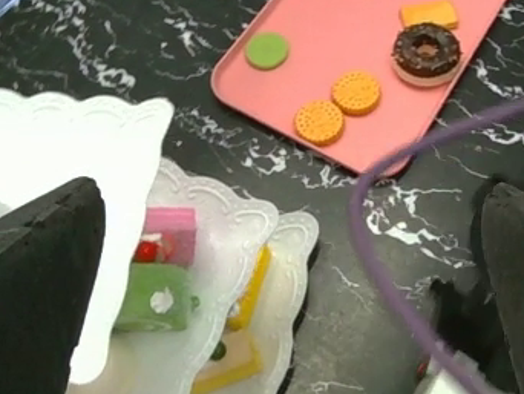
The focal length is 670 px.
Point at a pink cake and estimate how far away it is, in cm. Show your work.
Pixel: (170, 221)
Edge pixels: (170, 207), (170, 262)
Apparent span = 262 - 207 = 55 px
Real span: about 3.6 cm
Depth = focal length * real span / apparent span = 670 * 3.6 / 55 = 43.9 cm
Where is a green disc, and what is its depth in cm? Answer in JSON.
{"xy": [270, 48], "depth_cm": 69.6}
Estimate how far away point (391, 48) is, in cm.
69.1
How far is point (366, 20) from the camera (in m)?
0.713
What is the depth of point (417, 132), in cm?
63.7
